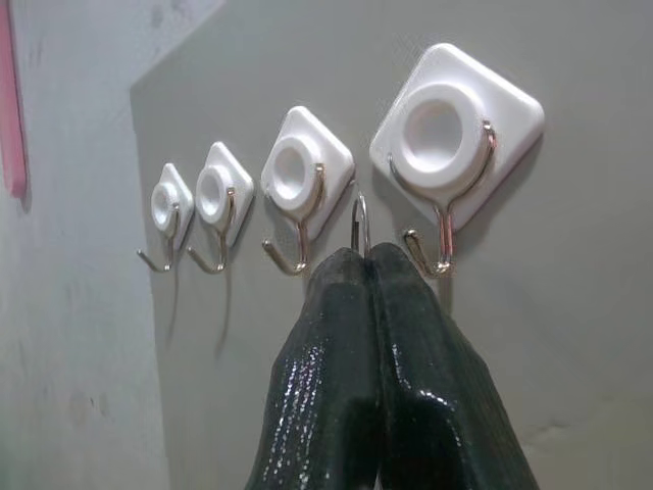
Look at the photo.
[request] Which one is farther, camera-wise: point x=471, y=359 or point x=73, y=206?
[reply] point x=73, y=206
[request] Which one is farther, camera-wise: point x=127, y=52 or point x=582, y=266?
[reply] point x=127, y=52
[request] Which one is farther, camera-wise: point x=579, y=411 or point x=398, y=125?
[reply] point x=398, y=125
[request] Measure the straight-line distance from point x=471, y=359 to point x=579, y=411. No need to be exact.
[reply] 68 millimetres
[request] What's the spatial distance between point x=398, y=125 and point x=582, y=266? No need to be exact.
[reply] 66 millimetres
